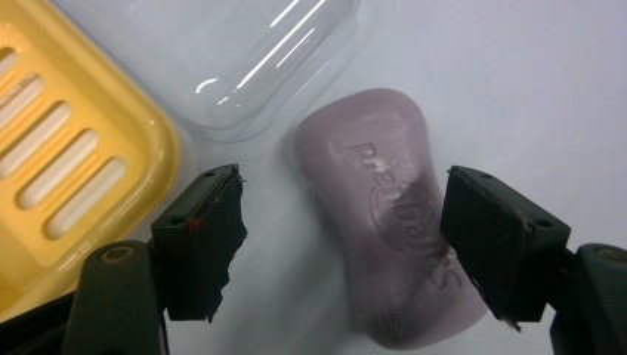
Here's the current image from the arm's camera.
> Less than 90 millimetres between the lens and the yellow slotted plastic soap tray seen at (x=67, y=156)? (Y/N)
N.
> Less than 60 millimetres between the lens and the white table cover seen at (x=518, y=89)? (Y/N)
N.
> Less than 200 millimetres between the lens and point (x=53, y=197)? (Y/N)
Y.
